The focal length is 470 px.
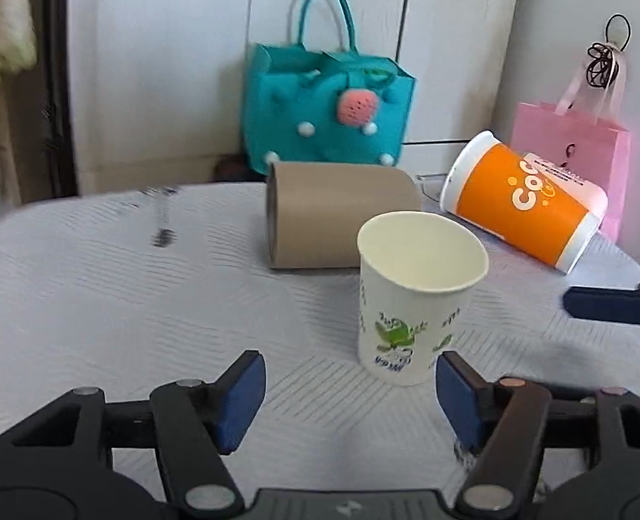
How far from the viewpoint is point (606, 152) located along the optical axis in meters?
0.802

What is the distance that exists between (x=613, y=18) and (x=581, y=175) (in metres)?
0.376

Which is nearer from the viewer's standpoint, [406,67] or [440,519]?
[440,519]

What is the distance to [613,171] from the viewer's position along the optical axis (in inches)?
31.37

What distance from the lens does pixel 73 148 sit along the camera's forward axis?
81.9 cm

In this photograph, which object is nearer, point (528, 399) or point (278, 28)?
point (528, 399)

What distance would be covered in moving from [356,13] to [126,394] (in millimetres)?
917

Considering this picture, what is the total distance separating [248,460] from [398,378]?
9.7cm

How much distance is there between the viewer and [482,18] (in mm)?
1034

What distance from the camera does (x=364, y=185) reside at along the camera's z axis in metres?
0.326

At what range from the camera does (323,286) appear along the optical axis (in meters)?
0.333

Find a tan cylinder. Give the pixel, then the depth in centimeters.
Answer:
[337,214], 31.5 centimeters

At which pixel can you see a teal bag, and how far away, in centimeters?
(328,106), 78.5 centimeters

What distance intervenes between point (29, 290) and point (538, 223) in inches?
15.88

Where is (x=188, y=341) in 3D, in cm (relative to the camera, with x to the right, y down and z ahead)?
(-7.9, 4.9, 27.5)

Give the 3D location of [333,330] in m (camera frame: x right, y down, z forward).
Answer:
(0.008, 0.044, 0.298)

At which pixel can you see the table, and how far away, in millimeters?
(118,297), 297 millimeters

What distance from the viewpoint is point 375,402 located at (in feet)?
0.829

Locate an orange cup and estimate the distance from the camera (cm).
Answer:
(528, 205), 37.7 cm

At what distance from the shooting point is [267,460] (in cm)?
21.4
